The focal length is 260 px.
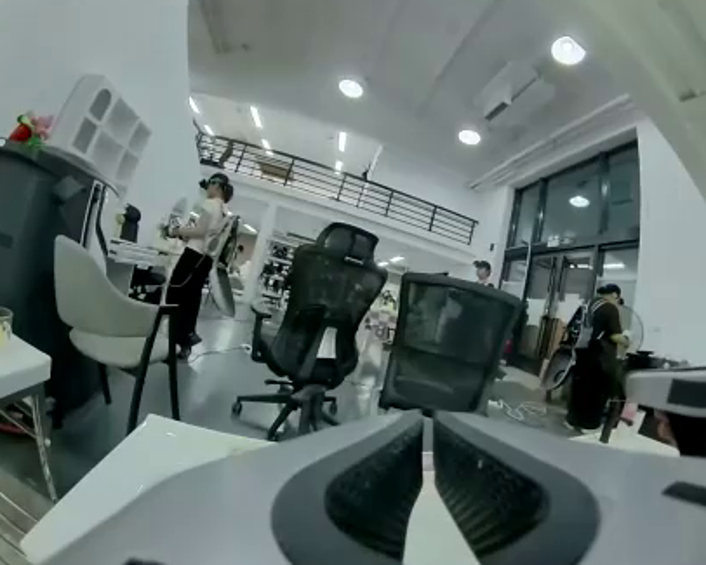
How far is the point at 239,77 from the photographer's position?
5.43 meters

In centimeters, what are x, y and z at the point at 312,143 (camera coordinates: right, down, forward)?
(-119.6, -362.1, 659.4)

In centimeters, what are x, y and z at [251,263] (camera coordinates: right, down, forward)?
(-229.8, -42.2, 599.8)

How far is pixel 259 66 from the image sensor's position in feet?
17.09

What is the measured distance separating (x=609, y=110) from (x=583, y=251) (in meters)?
2.56

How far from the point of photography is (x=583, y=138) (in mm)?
3309

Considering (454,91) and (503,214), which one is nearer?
(454,91)

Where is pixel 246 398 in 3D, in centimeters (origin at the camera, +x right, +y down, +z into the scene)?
(-65.6, 67.9, 150.9)

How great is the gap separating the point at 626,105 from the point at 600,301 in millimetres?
3760

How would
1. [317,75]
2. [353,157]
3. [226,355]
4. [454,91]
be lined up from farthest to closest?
1. [353,157]
2. [317,75]
3. [454,91]
4. [226,355]

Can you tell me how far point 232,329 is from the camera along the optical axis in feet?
11.25

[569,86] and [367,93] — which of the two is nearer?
[569,86]

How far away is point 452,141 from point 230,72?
581.8 centimetres

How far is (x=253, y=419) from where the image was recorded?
1454 mm

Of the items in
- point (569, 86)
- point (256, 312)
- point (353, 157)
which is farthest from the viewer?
point (353, 157)

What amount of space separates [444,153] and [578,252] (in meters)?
4.43

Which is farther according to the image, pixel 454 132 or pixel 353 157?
pixel 353 157

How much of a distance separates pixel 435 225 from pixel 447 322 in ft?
19.74

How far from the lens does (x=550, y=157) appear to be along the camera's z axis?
164.17 inches

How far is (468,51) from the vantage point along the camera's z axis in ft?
11.97

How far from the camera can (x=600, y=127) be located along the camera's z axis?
289.9 centimetres

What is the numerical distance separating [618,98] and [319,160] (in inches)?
264.16

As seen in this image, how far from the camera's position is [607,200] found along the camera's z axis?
3.05 meters
